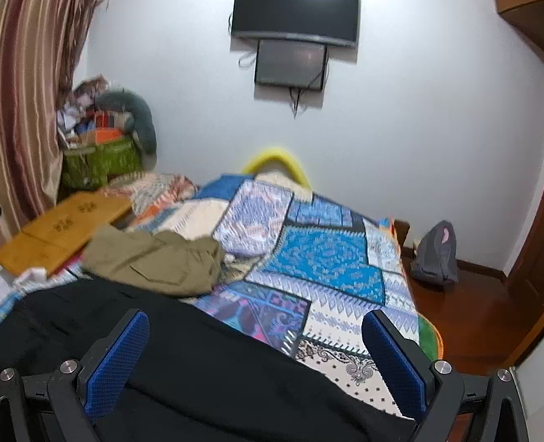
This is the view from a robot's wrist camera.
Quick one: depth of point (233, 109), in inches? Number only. 59.2
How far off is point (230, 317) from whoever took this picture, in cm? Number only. 36.9
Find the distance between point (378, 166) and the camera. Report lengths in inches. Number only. 58.4
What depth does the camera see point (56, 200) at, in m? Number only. 1.280
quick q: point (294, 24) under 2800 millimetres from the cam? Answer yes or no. yes
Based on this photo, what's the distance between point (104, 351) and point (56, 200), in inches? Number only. 73.3
